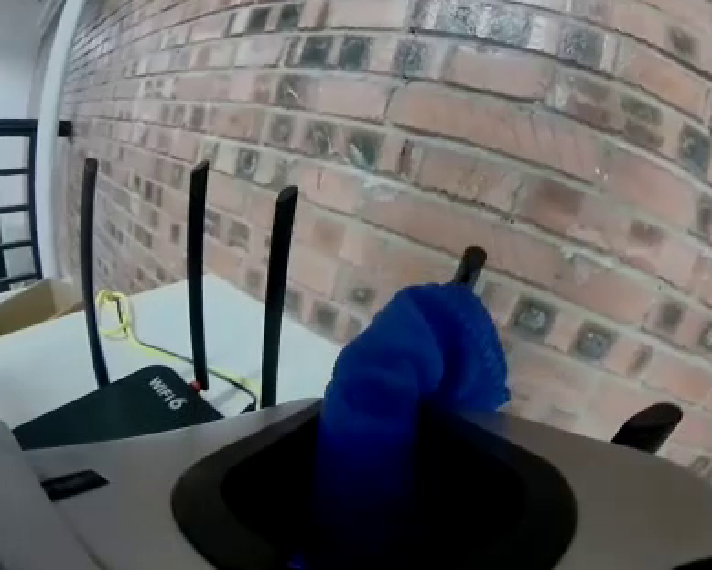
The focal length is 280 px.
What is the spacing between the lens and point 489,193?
0.28 meters

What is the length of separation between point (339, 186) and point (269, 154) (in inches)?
5.41

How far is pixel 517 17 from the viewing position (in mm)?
199

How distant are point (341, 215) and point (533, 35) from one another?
32.7 centimetres

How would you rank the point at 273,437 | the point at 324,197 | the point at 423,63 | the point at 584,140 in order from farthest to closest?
the point at 324,197 → the point at 423,63 → the point at 584,140 → the point at 273,437

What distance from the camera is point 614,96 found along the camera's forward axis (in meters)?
0.18

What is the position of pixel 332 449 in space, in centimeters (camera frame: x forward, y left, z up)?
(8.5, 0.8, -5.5)

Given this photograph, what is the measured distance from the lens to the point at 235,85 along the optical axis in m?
0.40

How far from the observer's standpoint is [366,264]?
367mm

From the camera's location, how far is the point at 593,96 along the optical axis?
192mm

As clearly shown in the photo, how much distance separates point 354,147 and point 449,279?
8.20 inches

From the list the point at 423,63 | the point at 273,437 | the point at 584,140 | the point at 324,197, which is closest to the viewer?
the point at 273,437

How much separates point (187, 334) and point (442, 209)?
14.62 inches

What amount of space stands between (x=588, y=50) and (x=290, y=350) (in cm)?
53.1

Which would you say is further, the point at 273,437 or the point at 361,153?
the point at 361,153

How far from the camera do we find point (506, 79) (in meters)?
0.23

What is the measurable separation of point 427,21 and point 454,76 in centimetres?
8.8

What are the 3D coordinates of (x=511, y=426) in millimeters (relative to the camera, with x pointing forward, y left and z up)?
(75, -48, -45)

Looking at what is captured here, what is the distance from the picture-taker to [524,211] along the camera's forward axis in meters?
0.26

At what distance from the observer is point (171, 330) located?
0.35 m

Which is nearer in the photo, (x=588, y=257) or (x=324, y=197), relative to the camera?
(x=588, y=257)

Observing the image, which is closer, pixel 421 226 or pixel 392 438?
pixel 392 438

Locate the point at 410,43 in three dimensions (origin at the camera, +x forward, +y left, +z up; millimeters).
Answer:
(262, -63, 296)
